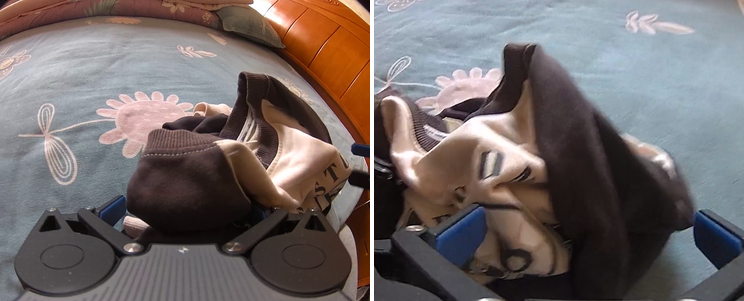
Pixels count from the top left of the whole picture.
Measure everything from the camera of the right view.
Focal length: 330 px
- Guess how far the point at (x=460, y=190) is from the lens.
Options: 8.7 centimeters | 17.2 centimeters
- 17.2 centimeters
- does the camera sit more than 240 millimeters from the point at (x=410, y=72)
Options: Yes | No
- Yes
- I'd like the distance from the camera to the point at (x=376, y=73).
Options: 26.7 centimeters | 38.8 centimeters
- 38.8 centimeters
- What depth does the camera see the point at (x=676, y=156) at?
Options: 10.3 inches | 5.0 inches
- 10.3 inches
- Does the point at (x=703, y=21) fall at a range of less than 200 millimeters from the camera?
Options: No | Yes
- No
